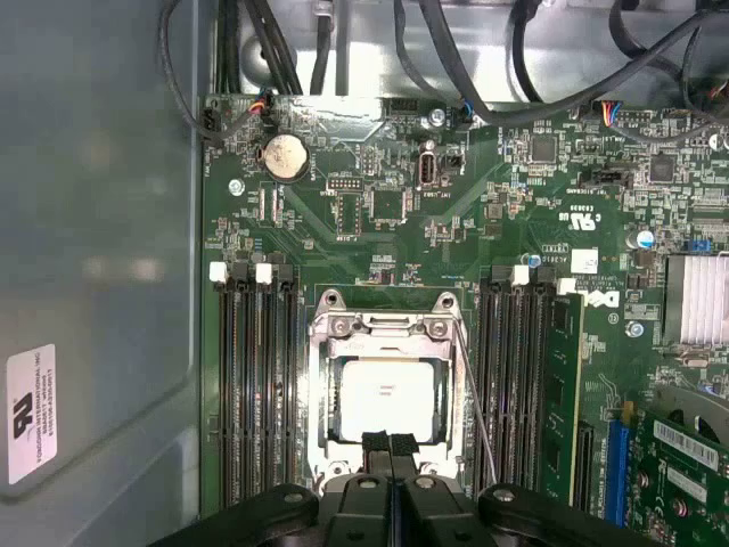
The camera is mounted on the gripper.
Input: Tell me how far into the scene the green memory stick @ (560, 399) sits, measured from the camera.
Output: 20.4 centimeters
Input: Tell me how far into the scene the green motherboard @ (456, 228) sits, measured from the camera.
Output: 22.1 centimeters
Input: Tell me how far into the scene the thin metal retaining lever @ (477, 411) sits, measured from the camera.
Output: 22.2 centimeters
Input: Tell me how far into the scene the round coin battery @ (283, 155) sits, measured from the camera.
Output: 21.2 centimeters
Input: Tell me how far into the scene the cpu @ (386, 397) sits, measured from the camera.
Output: 21.6 centimeters
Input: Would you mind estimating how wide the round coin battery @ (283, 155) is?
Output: 2.1 centimeters
